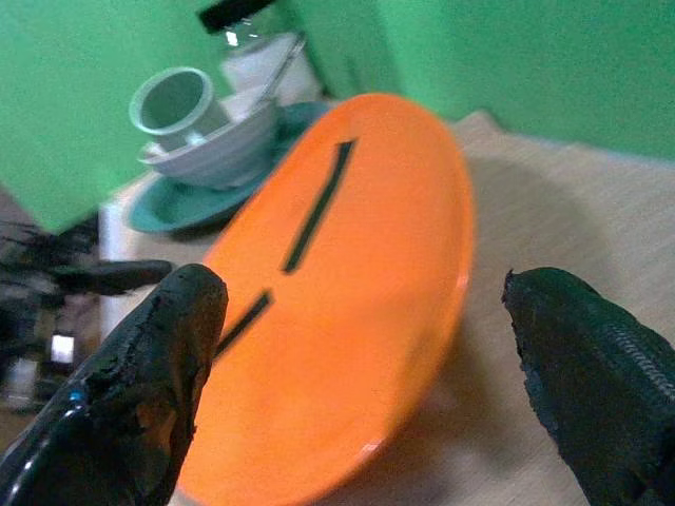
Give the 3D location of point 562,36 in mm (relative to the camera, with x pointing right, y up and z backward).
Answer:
(117, 111, -224)

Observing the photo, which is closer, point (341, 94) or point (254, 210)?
point (254, 210)

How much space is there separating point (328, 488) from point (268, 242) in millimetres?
180

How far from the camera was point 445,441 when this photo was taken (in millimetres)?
161

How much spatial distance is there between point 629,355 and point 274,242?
0.766 feet

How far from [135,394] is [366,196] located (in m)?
0.180

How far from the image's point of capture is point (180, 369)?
0.239 ft

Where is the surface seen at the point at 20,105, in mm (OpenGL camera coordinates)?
(-378, 170, -507)

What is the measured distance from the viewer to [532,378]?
0.088m

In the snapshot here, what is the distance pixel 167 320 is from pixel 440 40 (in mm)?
306

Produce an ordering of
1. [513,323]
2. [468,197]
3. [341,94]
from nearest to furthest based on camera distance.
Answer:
[513,323] < [468,197] < [341,94]

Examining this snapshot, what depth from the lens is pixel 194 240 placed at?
0.385m

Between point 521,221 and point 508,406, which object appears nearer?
point 508,406

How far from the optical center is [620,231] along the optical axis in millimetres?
207

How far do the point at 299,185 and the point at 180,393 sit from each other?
22.6cm

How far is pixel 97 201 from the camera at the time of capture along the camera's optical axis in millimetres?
583

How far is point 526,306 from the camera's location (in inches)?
3.49

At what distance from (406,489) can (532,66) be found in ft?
0.770

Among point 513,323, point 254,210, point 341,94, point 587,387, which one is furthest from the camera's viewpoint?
point 341,94

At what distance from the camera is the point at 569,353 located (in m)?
0.074

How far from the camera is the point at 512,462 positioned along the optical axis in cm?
14.8

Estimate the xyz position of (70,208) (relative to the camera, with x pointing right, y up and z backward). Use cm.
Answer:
(-35.9, 5.4, -57.0)

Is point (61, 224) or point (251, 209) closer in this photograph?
point (251, 209)
